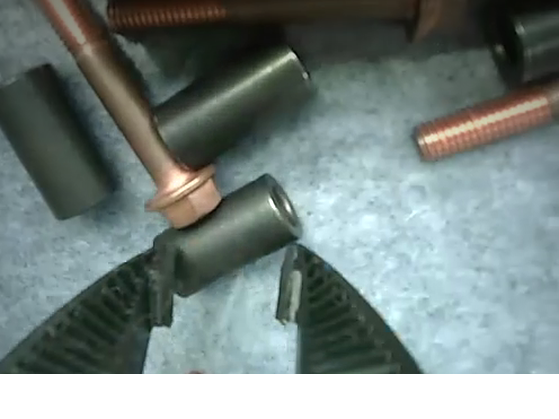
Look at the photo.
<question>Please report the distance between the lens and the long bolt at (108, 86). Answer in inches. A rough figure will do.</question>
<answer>5 inches</answer>
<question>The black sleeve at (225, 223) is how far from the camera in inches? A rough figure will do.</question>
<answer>5 inches</answer>
